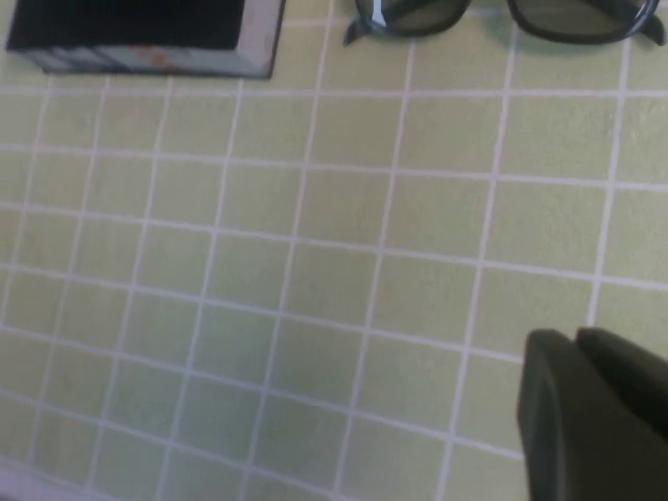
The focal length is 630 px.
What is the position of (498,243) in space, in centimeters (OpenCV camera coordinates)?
(7.8, -1.0, 29.6)

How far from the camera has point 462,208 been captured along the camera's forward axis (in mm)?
306

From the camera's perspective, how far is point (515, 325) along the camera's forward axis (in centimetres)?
28.7

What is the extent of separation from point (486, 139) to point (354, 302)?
0.337 ft

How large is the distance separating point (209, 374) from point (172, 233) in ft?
0.281

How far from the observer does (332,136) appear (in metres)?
0.343

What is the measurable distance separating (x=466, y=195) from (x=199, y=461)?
198 mm

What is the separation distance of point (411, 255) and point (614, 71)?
0.402 ft

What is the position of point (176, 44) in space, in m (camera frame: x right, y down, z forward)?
(-0.083, -0.117, 0.340)

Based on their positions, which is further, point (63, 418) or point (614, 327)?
point (63, 418)

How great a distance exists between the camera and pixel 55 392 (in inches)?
15.19

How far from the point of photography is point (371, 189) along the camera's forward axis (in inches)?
12.92

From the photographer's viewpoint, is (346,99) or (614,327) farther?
(346,99)

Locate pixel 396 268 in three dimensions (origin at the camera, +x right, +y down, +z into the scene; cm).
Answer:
(3.2, 0.2, 31.5)

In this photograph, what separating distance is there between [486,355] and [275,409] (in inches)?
4.45

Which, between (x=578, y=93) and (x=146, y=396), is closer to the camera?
(x=578, y=93)

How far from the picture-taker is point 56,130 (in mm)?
421

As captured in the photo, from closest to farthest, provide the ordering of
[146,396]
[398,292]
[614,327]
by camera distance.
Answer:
[614,327] → [398,292] → [146,396]

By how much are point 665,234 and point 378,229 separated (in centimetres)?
12.8

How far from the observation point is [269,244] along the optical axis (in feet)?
1.135

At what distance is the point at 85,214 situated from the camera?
397mm

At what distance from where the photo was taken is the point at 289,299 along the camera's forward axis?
336 millimetres

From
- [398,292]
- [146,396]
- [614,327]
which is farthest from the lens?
[146,396]
